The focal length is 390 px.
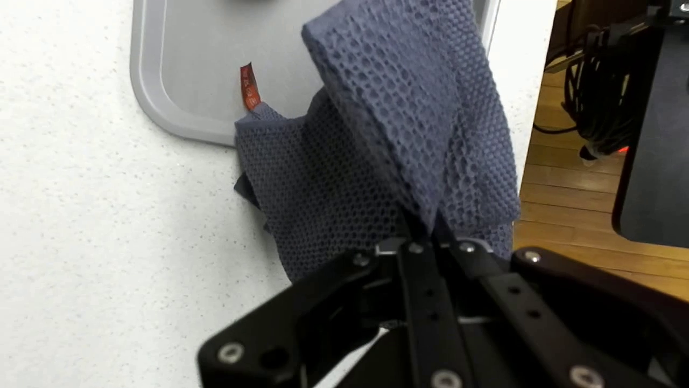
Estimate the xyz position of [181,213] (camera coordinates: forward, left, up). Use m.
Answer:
(0.386, 0.164, -0.024)

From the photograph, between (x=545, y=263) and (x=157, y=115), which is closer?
(x=545, y=263)

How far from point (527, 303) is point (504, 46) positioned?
0.306 m

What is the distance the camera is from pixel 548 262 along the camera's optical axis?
0.379ft

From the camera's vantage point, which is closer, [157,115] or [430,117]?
[430,117]

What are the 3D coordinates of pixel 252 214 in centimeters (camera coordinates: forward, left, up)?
(38.2, 9.3, -2.5)

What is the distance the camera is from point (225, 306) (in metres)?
0.400

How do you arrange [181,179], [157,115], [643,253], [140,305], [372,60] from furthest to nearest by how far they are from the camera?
[643,253]
[140,305]
[181,179]
[157,115]
[372,60]

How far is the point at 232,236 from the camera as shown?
387 millimetres

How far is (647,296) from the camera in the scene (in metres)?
0.098

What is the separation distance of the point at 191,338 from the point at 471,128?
371 mm

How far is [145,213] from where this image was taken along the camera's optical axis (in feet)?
1.275

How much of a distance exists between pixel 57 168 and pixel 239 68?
8.23 inches

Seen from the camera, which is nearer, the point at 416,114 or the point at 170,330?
the point at 416,114

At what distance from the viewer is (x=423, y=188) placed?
0.466 feet

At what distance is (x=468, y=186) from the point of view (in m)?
0.162

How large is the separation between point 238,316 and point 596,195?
1.185 m

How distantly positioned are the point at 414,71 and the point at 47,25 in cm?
38.9

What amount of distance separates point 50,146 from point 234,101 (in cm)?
19.1

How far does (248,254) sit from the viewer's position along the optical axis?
389 millimetres

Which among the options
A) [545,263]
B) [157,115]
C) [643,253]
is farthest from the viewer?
[643,253]

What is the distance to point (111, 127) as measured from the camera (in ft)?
1.235

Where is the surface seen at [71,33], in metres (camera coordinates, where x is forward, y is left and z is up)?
(0.364, 0.256, 0.144)
